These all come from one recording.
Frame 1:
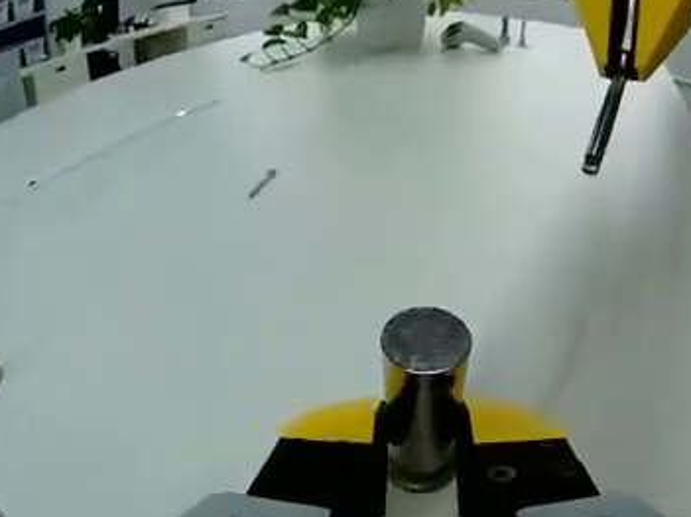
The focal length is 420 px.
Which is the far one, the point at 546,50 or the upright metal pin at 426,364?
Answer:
the point at 546,50
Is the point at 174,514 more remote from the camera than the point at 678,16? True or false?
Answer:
true
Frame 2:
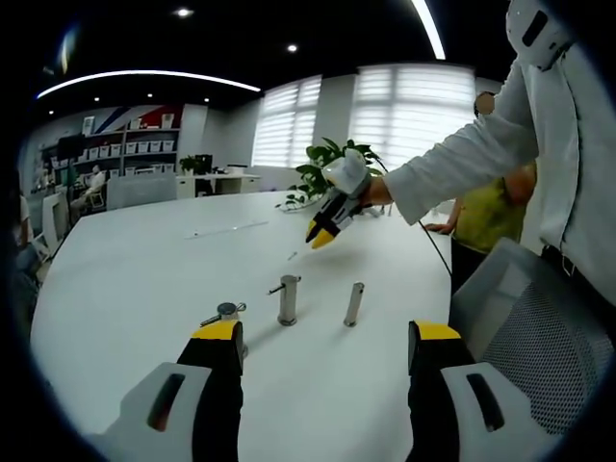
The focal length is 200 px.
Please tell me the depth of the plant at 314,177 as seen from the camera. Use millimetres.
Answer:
916 millimeters
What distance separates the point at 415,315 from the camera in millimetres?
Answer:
279 millimeters
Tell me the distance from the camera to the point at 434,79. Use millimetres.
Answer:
1734 millimeters
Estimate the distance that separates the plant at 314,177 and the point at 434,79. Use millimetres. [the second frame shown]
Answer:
2398 millimeters
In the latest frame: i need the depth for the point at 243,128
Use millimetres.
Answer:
4079 millimeters
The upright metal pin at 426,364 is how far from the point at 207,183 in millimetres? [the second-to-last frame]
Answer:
260 millimeters
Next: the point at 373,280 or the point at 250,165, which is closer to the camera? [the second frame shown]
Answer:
the point at 373,280
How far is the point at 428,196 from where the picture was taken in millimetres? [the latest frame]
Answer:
340 millimeters
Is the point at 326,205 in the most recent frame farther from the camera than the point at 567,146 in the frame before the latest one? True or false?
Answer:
true
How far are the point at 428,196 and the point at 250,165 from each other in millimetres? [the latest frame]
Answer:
4388 millimeters
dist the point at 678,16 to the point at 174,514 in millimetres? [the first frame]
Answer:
221 millimeters
